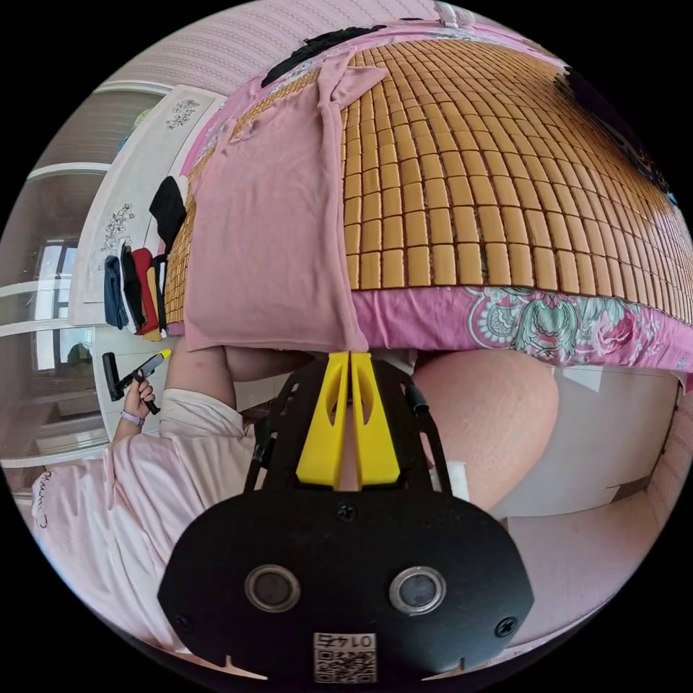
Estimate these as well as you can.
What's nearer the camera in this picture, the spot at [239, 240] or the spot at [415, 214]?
spot at [415, 214]
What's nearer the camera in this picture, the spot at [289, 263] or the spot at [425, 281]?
spot at [425, 281]
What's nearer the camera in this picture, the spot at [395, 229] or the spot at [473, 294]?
spot at [473, 294]
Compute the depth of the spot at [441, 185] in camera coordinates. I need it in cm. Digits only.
18
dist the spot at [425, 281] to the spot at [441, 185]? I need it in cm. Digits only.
13
